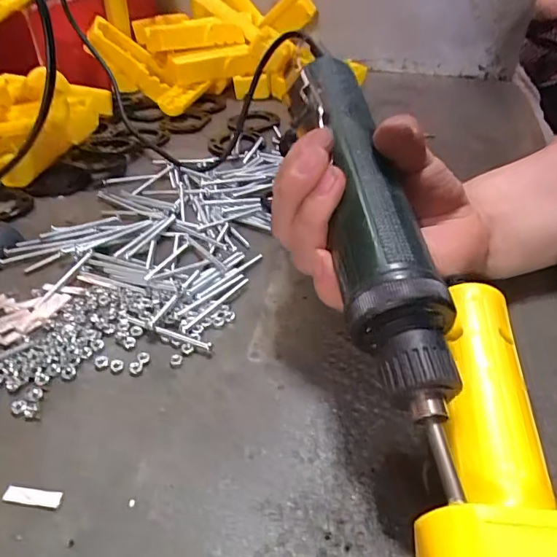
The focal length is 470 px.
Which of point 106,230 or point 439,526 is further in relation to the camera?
point 106,230

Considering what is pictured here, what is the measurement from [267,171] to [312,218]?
0.22m

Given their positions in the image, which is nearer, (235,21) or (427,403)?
(427,403)

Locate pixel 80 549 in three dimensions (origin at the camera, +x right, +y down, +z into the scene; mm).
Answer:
(-77, 105, 182)

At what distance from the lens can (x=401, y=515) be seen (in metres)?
0.19

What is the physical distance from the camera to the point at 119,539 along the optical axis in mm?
184

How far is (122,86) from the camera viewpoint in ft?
1.89

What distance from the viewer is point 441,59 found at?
2.425 ft

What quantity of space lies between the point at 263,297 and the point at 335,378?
7.8 centimetres

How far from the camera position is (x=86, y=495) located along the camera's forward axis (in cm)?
19.8

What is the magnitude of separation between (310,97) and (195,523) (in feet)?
0.69

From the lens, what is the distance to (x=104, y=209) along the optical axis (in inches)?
14.96

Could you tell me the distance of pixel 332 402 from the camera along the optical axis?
22.7 centimetres

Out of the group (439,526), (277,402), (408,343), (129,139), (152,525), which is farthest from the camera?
(129,139)

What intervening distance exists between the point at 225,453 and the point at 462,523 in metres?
0.11

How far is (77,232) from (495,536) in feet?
1.04

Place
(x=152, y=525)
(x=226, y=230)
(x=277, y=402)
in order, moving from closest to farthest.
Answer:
1. (x=152, y=525)
2. (x=277, y=402)
3. (x=226, y=230)

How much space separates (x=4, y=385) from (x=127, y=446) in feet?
0.26

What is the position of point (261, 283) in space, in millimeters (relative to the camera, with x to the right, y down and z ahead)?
(-11, 3, 302)

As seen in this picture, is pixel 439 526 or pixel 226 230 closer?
pixel 439 526

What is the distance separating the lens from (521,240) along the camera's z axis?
27.0cm

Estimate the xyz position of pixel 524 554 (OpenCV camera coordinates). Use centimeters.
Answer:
(6.9, 7.7, 13.1)

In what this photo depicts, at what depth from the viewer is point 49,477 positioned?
203 mm
